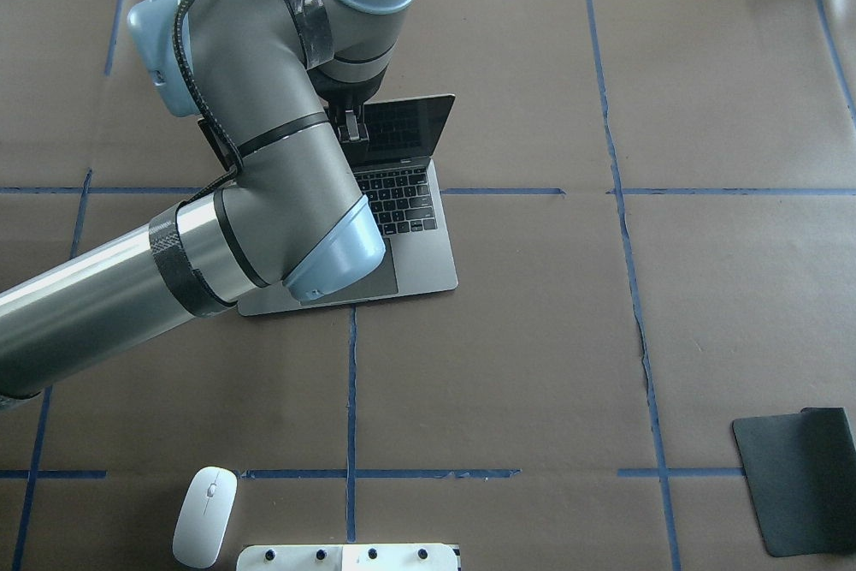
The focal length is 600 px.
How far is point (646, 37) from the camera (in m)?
1.00
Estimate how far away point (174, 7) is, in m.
0.36
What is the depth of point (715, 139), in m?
0.93
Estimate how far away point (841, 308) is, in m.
0.84
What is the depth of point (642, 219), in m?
0.89
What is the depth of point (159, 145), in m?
0.92
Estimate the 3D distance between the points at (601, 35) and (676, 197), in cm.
31.1
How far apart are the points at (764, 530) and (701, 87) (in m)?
0.66
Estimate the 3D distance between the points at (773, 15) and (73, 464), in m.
1.29
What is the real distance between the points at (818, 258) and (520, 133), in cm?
46.1
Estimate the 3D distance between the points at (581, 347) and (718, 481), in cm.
23.0
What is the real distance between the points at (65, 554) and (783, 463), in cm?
89.8
